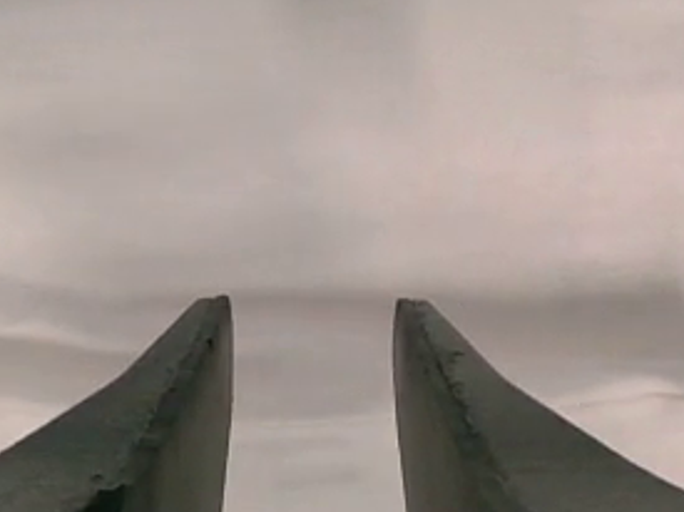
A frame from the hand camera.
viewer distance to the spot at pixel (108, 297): 26.0cm.
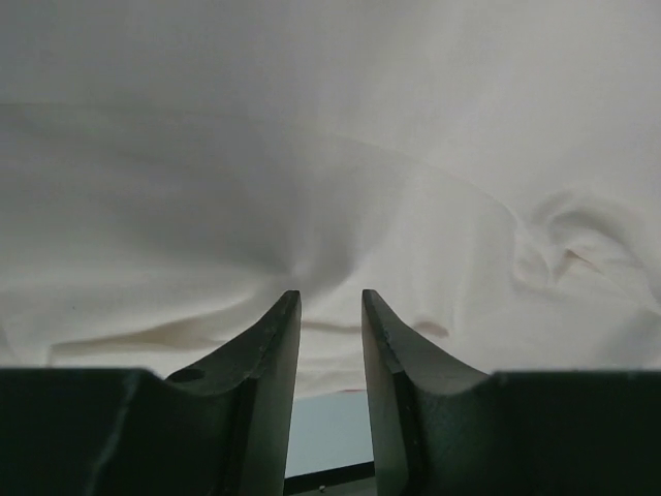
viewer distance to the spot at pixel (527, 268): 20.4cm.
